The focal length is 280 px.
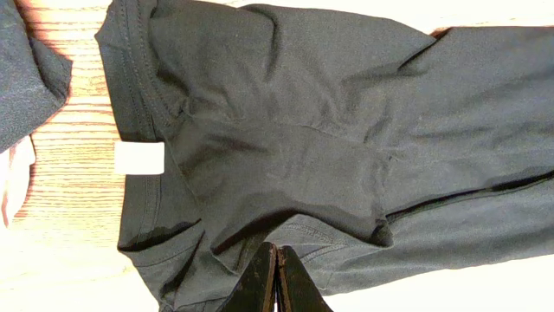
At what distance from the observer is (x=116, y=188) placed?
24.1 cm

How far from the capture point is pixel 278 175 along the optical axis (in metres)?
0.25

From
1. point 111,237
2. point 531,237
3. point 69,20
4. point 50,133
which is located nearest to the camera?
point 69,20

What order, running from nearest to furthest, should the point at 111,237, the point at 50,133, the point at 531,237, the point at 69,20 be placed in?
1. the point at 69,20
2. the point at 50,133
3. the point at 111,237
4. the point at 531,237

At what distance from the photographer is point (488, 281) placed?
0.32m

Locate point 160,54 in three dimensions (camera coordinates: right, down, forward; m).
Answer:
(-0.087, -0.076, 0.207)

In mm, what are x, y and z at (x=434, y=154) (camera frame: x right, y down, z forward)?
(144, -2, 258)

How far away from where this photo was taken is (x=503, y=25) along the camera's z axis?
223mm

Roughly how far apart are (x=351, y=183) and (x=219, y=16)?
176 millimetres

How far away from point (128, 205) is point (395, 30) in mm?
265

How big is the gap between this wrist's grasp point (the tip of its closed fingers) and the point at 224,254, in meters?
0.15

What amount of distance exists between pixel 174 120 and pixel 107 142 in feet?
0.19

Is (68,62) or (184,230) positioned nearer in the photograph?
(68,62)

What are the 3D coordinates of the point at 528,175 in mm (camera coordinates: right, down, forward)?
(249, 19, 276)

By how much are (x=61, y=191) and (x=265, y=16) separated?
0.22 m

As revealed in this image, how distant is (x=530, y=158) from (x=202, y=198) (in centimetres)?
31.4

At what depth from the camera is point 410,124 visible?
0.804ft

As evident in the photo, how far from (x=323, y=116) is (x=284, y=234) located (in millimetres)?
106

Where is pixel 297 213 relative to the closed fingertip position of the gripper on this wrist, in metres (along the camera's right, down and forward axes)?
(0.019, 0.018, 0.163)

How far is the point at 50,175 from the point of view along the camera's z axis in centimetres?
23.1

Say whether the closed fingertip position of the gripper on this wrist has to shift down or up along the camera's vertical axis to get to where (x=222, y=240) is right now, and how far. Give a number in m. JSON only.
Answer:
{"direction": "down", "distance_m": 0.039}

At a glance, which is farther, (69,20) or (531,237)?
(531,237)

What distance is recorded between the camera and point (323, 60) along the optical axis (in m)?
0.22

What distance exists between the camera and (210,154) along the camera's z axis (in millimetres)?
237

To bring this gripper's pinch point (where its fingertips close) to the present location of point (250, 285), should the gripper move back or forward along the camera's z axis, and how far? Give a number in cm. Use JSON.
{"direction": "back", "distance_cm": 3.1}

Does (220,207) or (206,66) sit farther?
(220,207)

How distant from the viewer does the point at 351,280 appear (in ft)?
0.99
